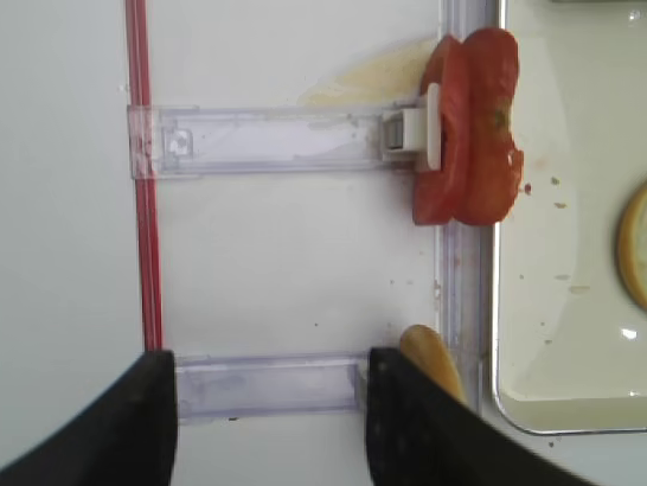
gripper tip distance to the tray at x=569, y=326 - 270 millimeters
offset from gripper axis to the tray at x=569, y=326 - right: 171 millimeters, down: 87 millimeters
